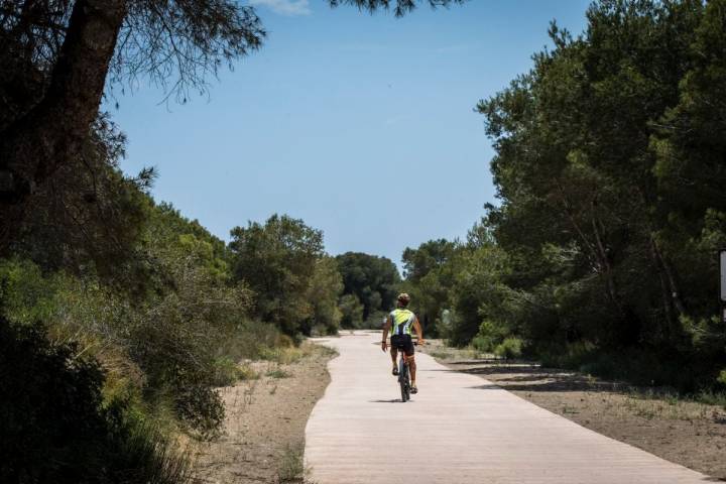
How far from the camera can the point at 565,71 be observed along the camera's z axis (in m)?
25.6

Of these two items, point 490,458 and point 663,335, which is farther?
point 663,335

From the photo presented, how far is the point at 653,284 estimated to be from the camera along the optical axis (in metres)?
27.8

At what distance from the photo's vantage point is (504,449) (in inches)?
438

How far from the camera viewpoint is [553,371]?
104 feet

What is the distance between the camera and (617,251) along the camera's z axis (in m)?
33.6

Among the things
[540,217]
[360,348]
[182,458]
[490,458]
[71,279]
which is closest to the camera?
[182,458]

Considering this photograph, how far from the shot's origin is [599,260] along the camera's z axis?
1299 inches

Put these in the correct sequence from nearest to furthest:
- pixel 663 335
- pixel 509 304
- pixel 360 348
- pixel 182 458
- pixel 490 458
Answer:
1. pixel 182 458
2. pixel 490 458
3. pixel 663 335
4. pixel 509 304
5. pixel 360 348

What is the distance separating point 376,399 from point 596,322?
1648 centimetres

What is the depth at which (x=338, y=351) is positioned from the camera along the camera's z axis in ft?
172

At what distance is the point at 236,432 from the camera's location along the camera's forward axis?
45.0ft

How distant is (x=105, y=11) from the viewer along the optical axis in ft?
23.7

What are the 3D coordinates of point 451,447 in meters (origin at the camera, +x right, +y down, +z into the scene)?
(1.10, 2.57, 11.29)

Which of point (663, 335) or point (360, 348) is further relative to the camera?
point (360, 348)

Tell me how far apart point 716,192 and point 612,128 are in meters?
5.35

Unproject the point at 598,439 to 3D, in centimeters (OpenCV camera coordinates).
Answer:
(316, 265, 1212)

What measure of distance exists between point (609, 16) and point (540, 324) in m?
17.6

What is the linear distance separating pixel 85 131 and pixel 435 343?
73635 millimetres

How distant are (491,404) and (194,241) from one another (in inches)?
1544

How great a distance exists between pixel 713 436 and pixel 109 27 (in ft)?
33.8

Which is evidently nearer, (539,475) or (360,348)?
(539,475)

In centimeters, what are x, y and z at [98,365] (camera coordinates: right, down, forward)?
(-280, 131, 956)
